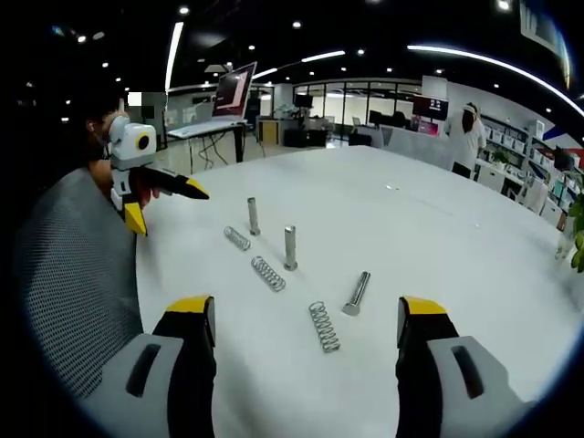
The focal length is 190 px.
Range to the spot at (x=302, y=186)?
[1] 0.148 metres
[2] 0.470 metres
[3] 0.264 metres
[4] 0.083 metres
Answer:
2
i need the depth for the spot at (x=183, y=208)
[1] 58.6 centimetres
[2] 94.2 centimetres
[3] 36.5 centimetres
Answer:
3
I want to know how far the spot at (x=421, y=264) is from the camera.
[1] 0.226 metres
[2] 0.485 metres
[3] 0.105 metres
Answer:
1
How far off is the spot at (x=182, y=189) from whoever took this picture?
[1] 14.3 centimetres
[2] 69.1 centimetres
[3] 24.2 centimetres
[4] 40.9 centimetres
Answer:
3
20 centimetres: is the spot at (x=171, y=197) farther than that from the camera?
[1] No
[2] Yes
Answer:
2
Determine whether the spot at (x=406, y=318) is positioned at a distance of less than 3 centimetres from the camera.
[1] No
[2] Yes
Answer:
1
